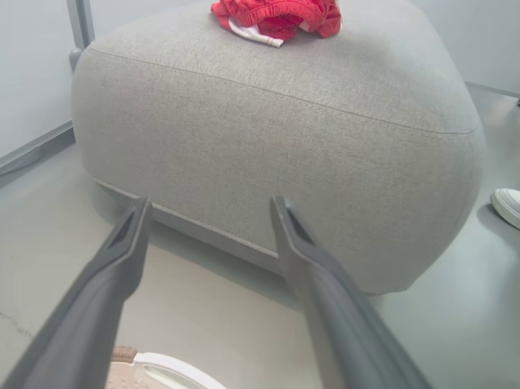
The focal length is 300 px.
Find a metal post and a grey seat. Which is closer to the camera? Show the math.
Metal post: pixel (77, 2), depth ≈ 65.8 cm
Grey seat: pixel (283, 136), depth ≈ 32.0 cm
Depths: 32.0 < 65.8
Closer: grey seat
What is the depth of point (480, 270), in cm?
55.2
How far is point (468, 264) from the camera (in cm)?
56.4
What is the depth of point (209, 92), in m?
0.343
